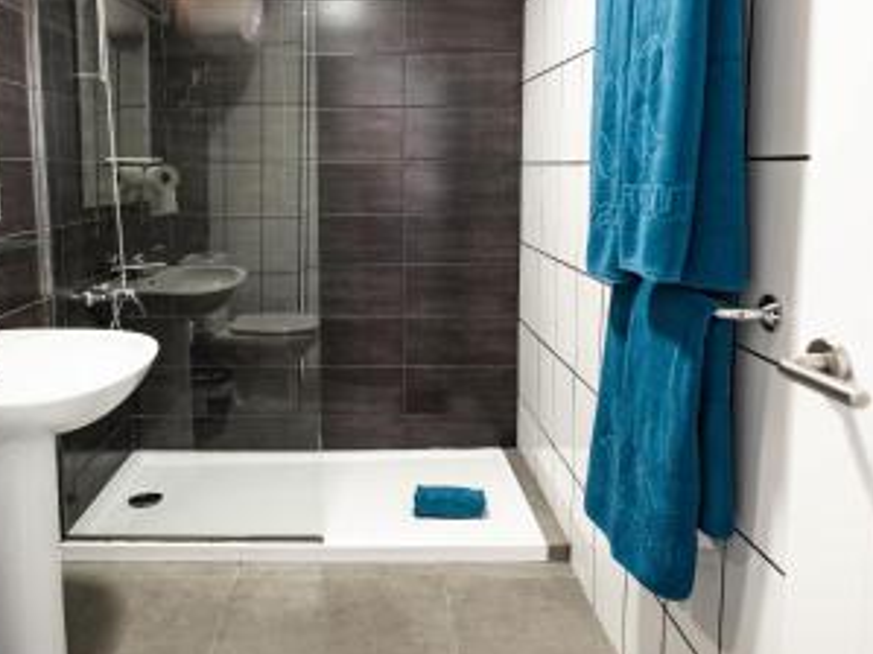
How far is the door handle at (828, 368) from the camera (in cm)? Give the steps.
Edge pixels: (777, 359), (866, 404)
Real size ≈ 12.5 cm
Size in the image = √((866 - 777)² + (404 - 359)²) = 100 px
Focal length ≈ 670 px
Depth = focal length · real size / size in the image = 670 · 12.5 / 100 = 83.8 cm
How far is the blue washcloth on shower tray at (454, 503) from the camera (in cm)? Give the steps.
Edge pixels: (412, 501), (487, 501)
Real size ≈ 26.8 cm
Size in the image = 487 - 412 = 75 px
Depth = focal length · real size / size in the image = 670 · 26.8 / 75 = 239.4 cm
